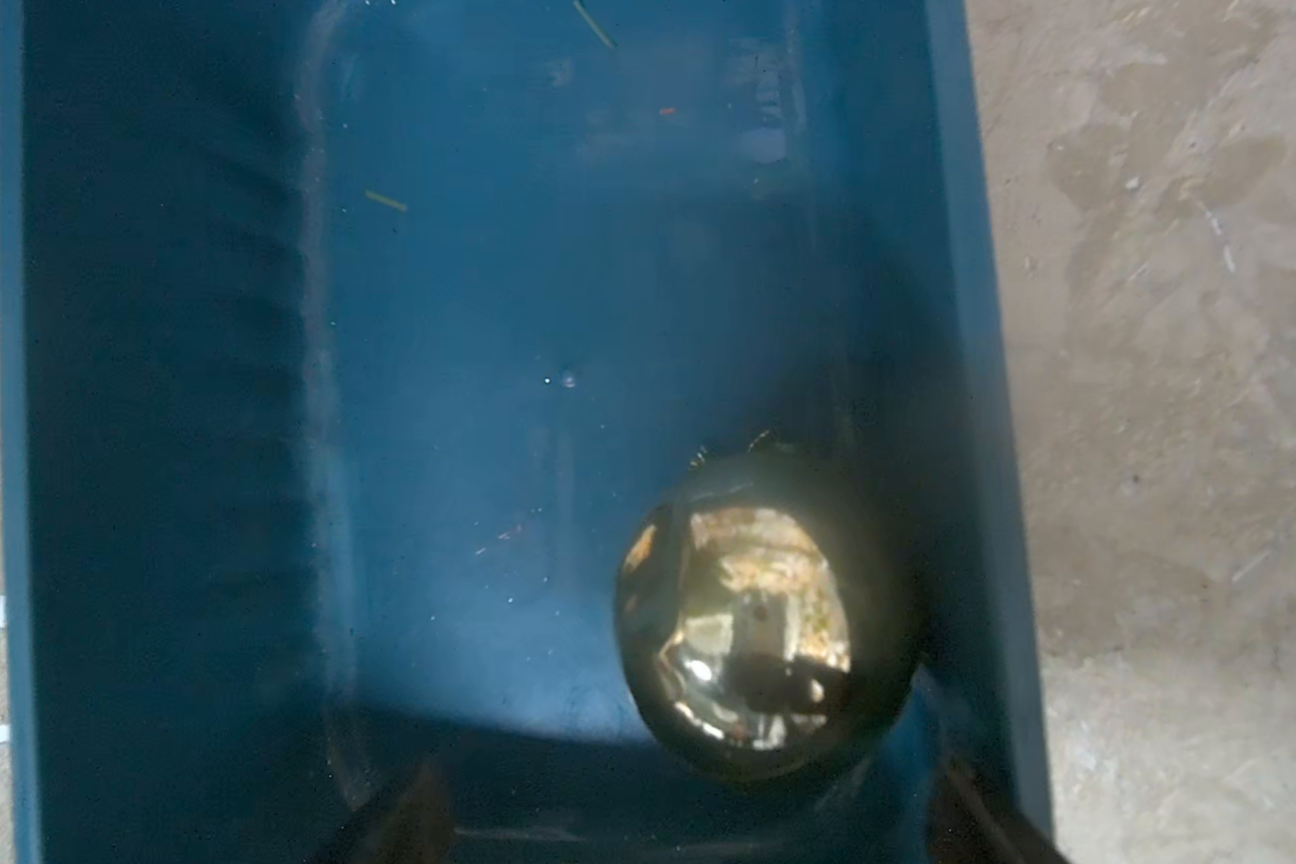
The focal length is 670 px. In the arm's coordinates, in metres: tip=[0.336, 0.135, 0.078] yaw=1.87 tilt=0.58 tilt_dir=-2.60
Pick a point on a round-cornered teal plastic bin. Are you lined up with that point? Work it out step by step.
Round-cornered teal plastic bin: at (162, 340)
Spot straight below the gripper: (703, 752)
Offset right in the picture ≈ -0.116 m
Offset up in the picture ≈ 0.069 m
Picture right, in the arm's axes = (cos(yaw), sin(yaw)) = (cos(1.87), sin(1.87)) = (-0.295, 0.956)
Picture up, in the arm's axes = (-sin(yaw), cos(yaw)) = (-0.956, -0.295)
Move = offset right × picture right + offset up × picture up = -0.116 × (-0.295, 0.956) + 0.069 × (-0.956, -0.295) = (-0.032, -0.131) m
Goal = tip + move = (0.336, 0.135) + (-0.032, -0.131) = (0.304, 0.004) m
Distance to move = √((-0.032)² + (-0.131)²) = 0.135 m
Lined up (within 0.02 m)? 0.135 ≥ 0.02, so no
